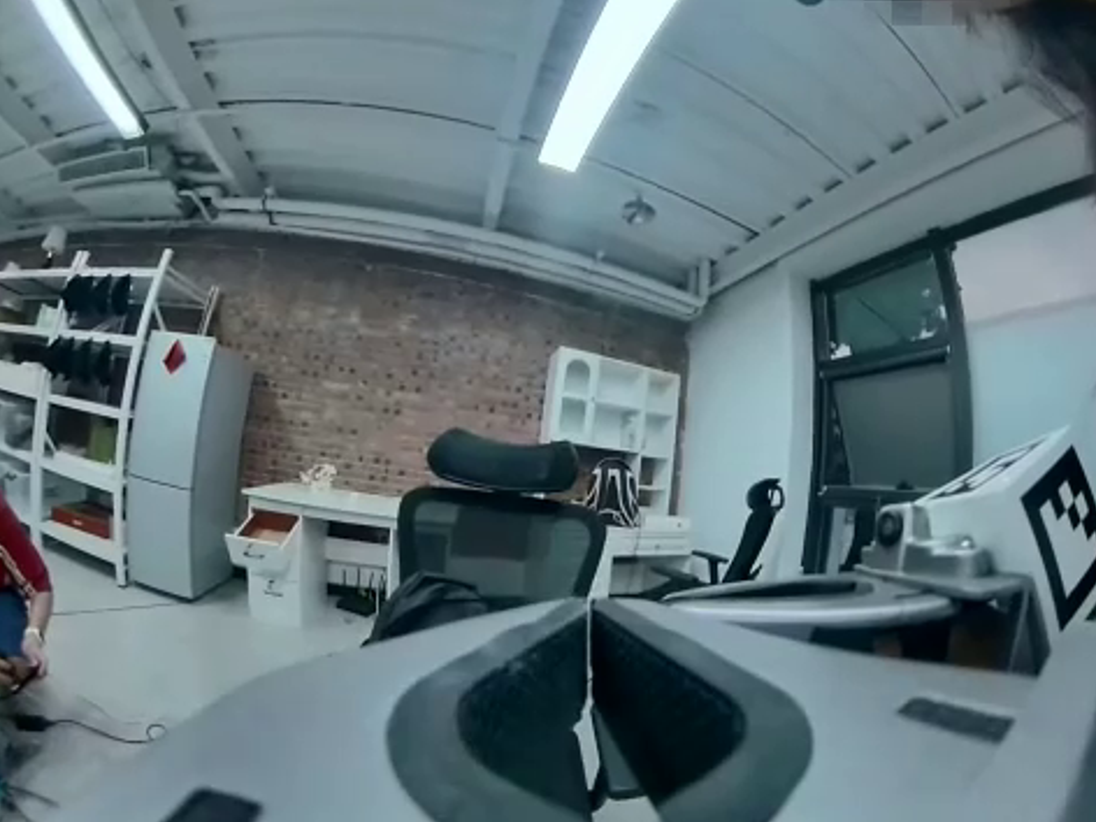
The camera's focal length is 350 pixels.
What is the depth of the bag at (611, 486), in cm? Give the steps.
Physical span ~ 41.1 cm
Endpoints: (611, 458), (611, 523)
Span in pixels = 523 - 458 = 65 px
Depth = focal length * physical span / span in pixels = 350 * 41.1 / 65 = 221.3 cm
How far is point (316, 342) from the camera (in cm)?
202.6
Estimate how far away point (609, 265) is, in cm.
232.3
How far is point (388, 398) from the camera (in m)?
2.195
